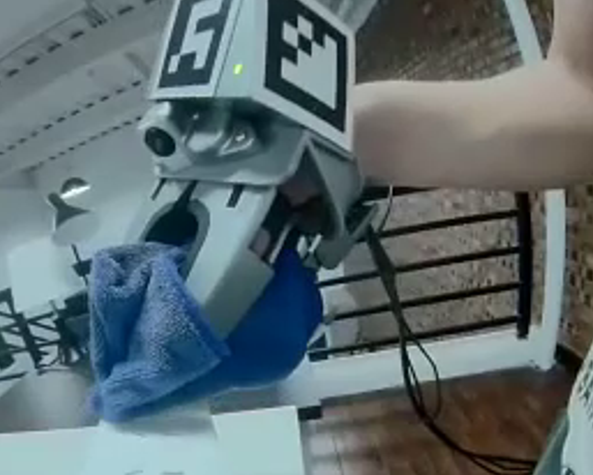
Which is closer: pixel (250, 247), pixel (134, 77)? Tell me briefly. The nearer one is pixel (250, 247).
What's the camera depth reading for the blue cloth at pixel (171, 326)? Tell me briefly. Around 13.1 cm.
